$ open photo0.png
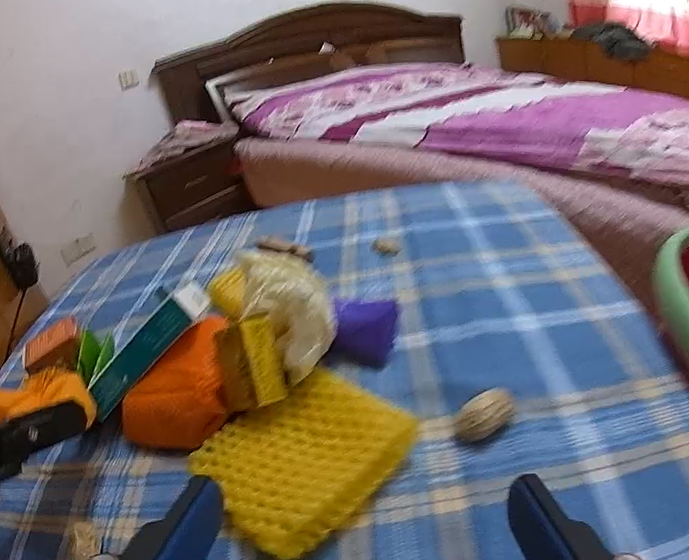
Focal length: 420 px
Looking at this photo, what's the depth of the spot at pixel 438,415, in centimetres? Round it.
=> 18 cm
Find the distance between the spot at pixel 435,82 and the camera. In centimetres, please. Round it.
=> 200 cm
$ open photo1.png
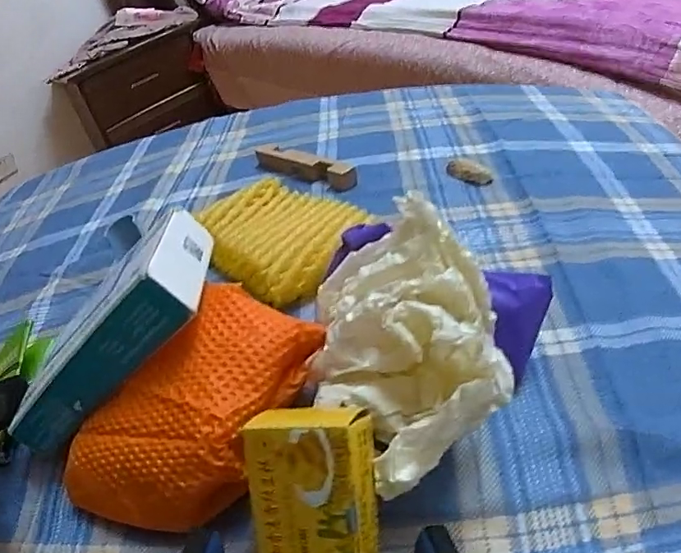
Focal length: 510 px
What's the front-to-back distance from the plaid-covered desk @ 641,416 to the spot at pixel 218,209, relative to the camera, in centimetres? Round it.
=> 10 cm
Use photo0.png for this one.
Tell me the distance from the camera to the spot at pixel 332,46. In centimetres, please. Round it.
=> 214 cm
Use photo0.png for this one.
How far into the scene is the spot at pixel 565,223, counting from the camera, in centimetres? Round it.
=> 33 cm
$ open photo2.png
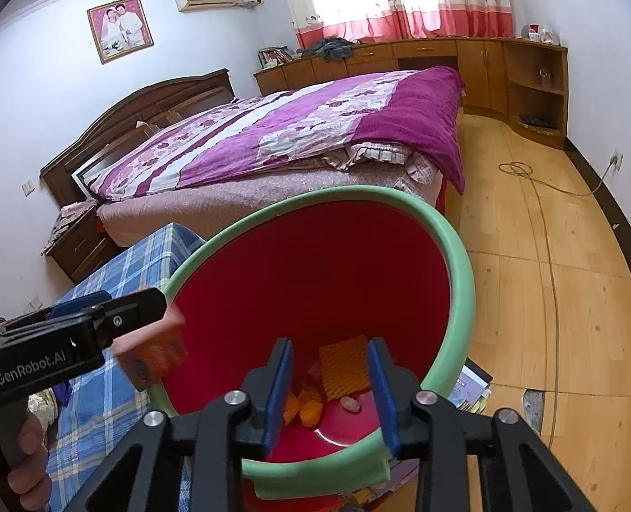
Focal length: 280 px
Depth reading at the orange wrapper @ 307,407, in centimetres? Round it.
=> 34 cm
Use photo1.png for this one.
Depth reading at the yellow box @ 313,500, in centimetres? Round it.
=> 10 cm
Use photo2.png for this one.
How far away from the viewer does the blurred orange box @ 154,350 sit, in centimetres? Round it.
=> 14 cm
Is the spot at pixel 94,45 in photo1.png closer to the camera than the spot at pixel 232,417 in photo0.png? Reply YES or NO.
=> NO
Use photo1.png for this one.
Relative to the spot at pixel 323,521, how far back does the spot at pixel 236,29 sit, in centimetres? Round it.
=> 132 cm
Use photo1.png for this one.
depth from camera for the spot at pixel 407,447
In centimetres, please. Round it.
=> 11 cm
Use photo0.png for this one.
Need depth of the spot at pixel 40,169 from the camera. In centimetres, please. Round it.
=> 152 cm
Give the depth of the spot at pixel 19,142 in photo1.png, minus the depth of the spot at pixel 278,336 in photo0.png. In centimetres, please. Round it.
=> 139 cm
